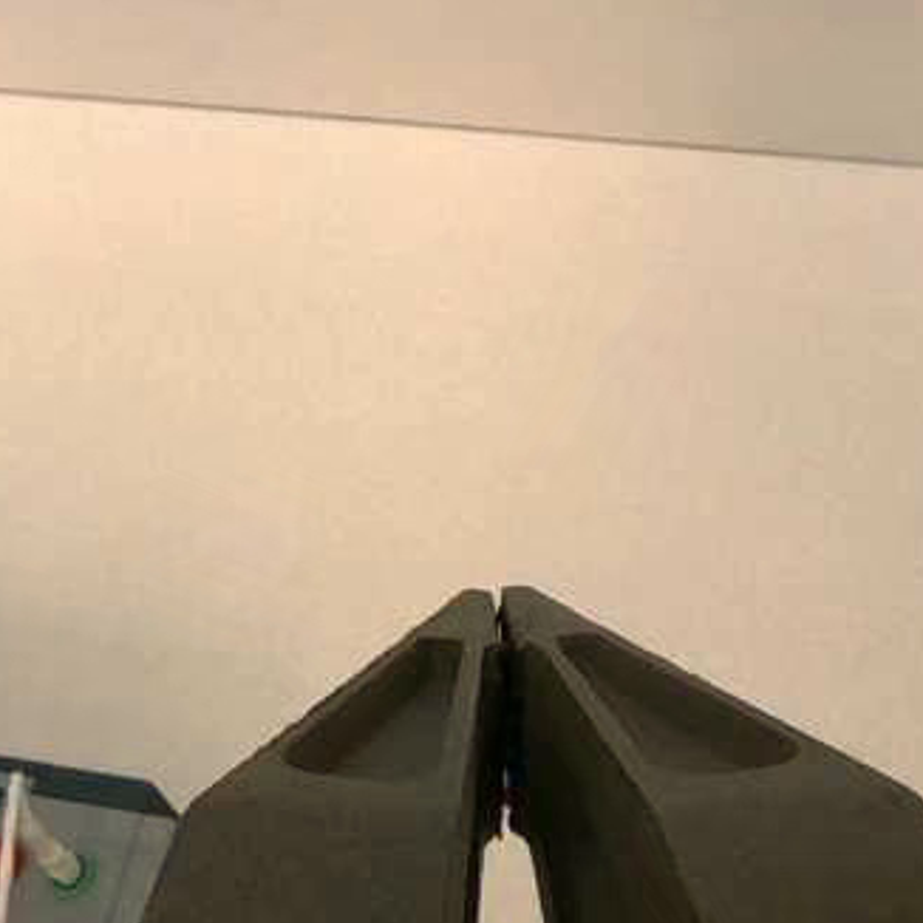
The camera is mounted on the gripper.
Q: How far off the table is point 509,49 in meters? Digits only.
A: 0.053
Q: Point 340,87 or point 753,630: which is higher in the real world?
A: point 340,87
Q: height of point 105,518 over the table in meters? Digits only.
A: 0.000
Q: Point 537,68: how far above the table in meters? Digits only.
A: 0.044
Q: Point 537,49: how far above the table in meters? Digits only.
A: 0.054
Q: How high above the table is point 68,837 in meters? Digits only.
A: 0.087
